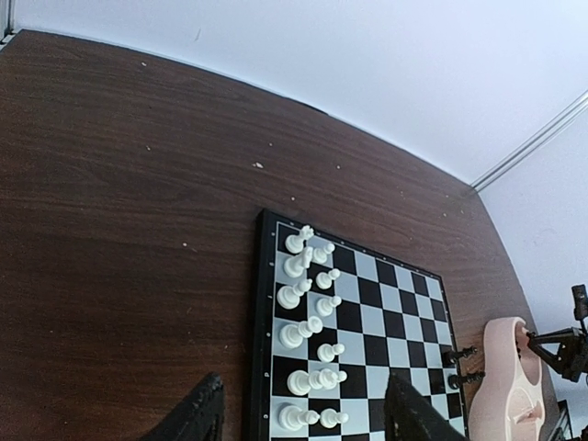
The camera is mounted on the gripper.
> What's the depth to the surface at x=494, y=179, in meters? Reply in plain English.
The estimated depth of the surface at x=494, y=179 from the camera is 0.834 meters.
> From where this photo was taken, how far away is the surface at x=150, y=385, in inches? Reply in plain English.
The depth of the surface at x=150, y=385 is 6.8 inches.
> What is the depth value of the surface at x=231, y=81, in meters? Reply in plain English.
Looking through the camera, the surface at x=231, y=81 is about 0.414 meters away.
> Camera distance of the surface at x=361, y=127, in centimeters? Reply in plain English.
Along the camera's viewing axis, the surface at x=361, y=127 is 60.2 centimeters out.
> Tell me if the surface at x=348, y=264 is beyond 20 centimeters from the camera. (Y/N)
Y
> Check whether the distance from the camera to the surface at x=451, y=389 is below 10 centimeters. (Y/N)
N
